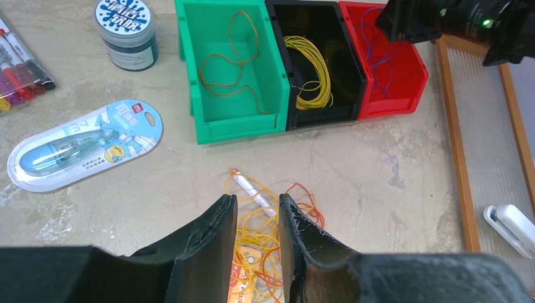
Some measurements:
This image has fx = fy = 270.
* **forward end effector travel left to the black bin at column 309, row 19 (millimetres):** 362
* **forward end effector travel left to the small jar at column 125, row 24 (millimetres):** 243
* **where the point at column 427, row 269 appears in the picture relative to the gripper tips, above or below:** below
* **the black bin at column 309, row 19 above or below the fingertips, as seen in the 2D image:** above
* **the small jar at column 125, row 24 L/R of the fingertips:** left
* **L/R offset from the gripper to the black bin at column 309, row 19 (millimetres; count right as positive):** 68
